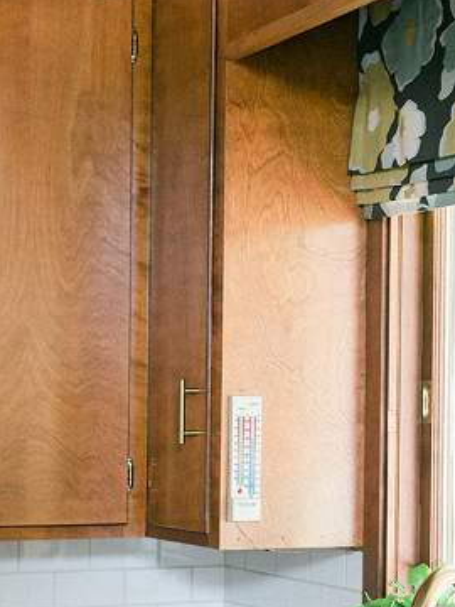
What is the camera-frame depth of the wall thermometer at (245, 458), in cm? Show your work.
Edges: (245, 395), (244, 521)
Actual span parallel to the image plane ≈ 24.4 cm
Span in pixels = sqrt((245 - 244)^2 + (521 - 395)^2) = 126 px
Focal length ≈ 1290 px
Distance from the camera = focal length * actual span / span in pixels = 1290 * 24.4 / 126 = 249.8 cm
